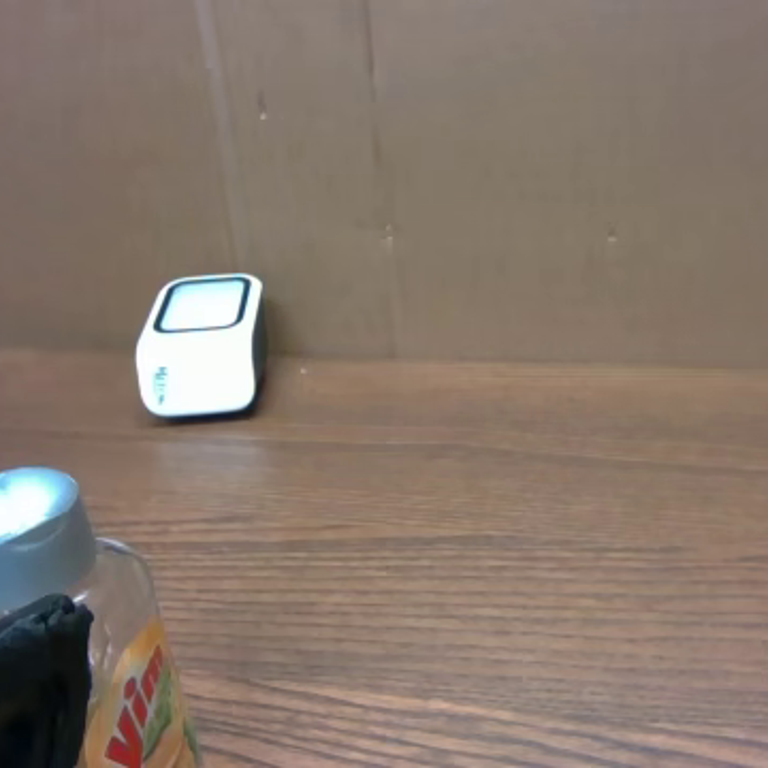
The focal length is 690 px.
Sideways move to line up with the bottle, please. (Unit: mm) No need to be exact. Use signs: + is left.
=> 103
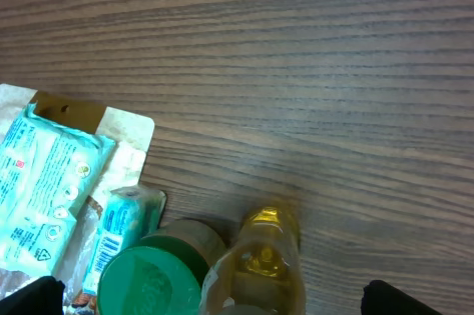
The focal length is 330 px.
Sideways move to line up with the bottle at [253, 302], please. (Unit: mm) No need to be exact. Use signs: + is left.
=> -11
